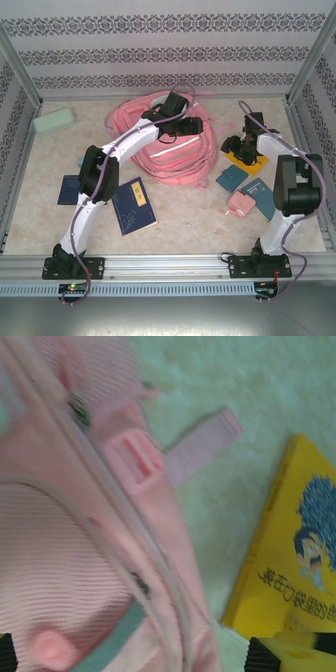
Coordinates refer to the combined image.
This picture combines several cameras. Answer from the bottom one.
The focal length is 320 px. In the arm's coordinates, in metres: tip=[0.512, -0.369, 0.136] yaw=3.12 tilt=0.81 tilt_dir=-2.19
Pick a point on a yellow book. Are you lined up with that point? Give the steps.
Yellow book: pixel (314, 548)
Going straight down, the gripper lands at: (35, 622)
Error right in the image ≈ 0.255 m
Error up in the image ≈ 0.060 m
Image right, in the arm's axes = (cos(yaw), sin(yaw)) = (cos(3.12), sin(3.12)) = (-1.000, 0.022)
Image up, in the arm's axes = (-sin(yaw), cos(yaw)) = (-0.022, -1.000)
Move = error right × image right + error up × image up = 0.255 × (-1.000, 0.022) + 0.060 × (-0.022, -1.000) = (-0.256, -0.054) m
Target = tip + move = (0.512, -0.369) + (-0.256, -0.054) = (0.256, -0.423) m
Distance to move = √((-0.256)² + (-0.054)²) = 0.262 m
Lined up (within 0.02 m)? 0.262 ≥ 0.02, so no
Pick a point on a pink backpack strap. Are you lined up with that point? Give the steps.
Pink backpack strap: pixel (203, 443)
Going straight down, the gripper lands at: (35, 622)
Error right in the image ≈ 0.130 m
Error up in the image ≈ 0.141 m
Image right, in the arm's axes = (cos(yaw), sin(yaw)) = (cos(3.12), sin(3.12)) = (-1.000, 0.022)
Image up, in the arm's axes = (-sin(yaw), cos(yaw)) = (-0.022, -1.000)
Move = error right × image right + error up × image up = 0.130 × (-1.000, 0.022) + 0.141 × (-0.022, -1.000) = (-0.133, -0.138) m
Target = tip + move = (0.512, -0.369) + (-0.133, -0.138) = (0.379, -0.507) m
Distance to move = √((-0.133)² + (-0.138)²) = 0.192 m
Lined up (within 0.02 m)? 0.192 ≥ 0.02, so no
